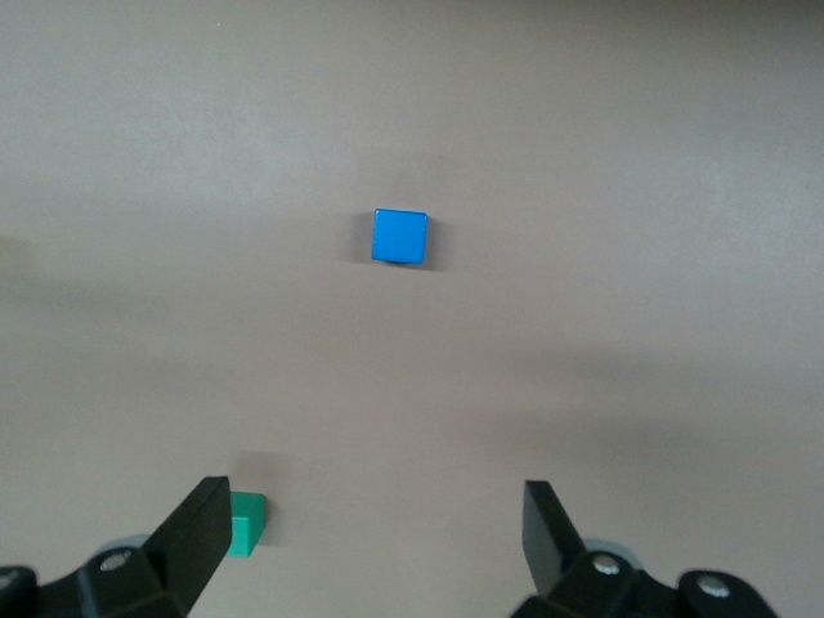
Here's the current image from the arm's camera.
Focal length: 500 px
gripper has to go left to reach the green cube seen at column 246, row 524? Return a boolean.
true
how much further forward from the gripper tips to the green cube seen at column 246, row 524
34.8 cm
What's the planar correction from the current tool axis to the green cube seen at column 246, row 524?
left by 16.7 cm, down by 21.2 cm
